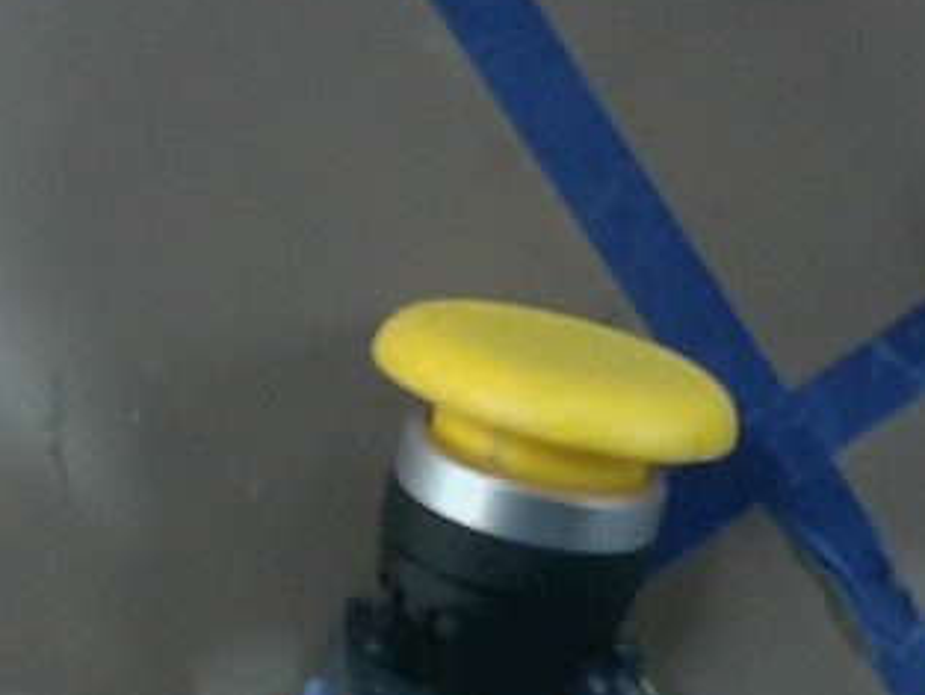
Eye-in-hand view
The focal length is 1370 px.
### How long is the yellow button @ column 560, row 403 physically?
3.8 centimetres

### what is distance of the yellow button @ column 560, row 403 to the camera
13.3 centimetres

